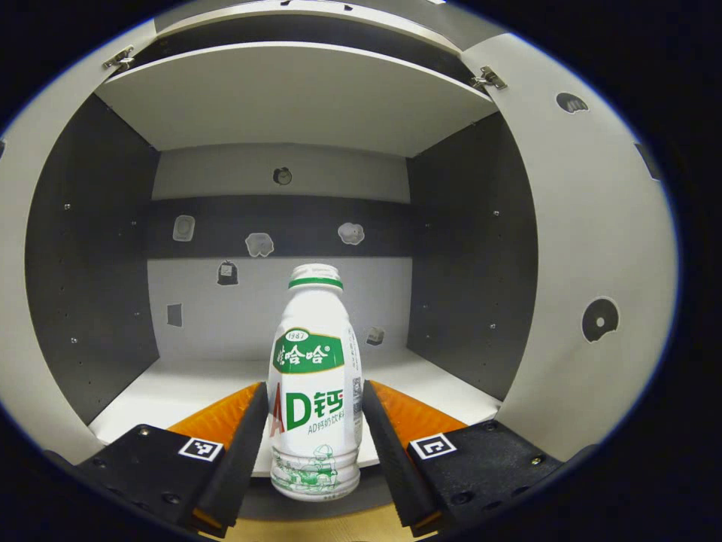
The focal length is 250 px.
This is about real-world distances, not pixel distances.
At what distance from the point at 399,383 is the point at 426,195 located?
1.174ft

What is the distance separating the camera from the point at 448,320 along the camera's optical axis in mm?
362

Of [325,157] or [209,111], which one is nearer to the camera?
[209,111]

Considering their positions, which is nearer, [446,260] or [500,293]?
[500,293]

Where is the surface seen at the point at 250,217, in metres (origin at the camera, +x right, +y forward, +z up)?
(-0.181, 0.360, 0.104)

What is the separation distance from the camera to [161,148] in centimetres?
26.9

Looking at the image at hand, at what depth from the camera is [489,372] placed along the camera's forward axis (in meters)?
0.26

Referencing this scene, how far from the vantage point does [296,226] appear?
38.8 cm

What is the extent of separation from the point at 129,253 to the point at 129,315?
10.7 centimetres

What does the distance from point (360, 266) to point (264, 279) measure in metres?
0.17

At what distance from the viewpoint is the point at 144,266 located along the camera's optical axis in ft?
0.92

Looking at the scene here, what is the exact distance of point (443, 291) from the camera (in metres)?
0.38

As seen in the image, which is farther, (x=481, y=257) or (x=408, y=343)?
(x=408, y=343)

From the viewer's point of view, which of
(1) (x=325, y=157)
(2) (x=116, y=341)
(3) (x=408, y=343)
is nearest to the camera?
(2) (x=116, y=341)

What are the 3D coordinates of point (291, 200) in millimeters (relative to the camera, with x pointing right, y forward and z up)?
(-116, 384, 138)

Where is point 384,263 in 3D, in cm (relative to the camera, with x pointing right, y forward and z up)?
(4.5, 44.8, 1.5)

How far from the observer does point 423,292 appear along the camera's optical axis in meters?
0.43

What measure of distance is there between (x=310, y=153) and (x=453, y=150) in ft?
0.84

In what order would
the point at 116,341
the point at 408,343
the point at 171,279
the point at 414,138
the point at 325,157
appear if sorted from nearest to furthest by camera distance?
1. the point at 116,341
2. the point at 171,279
3. the point at 414,138
4. the point at 325,157
5. the point at 408,343

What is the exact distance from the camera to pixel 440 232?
38.2cm

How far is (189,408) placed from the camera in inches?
7.56

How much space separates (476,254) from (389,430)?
28.7cm

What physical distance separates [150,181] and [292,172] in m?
0.27
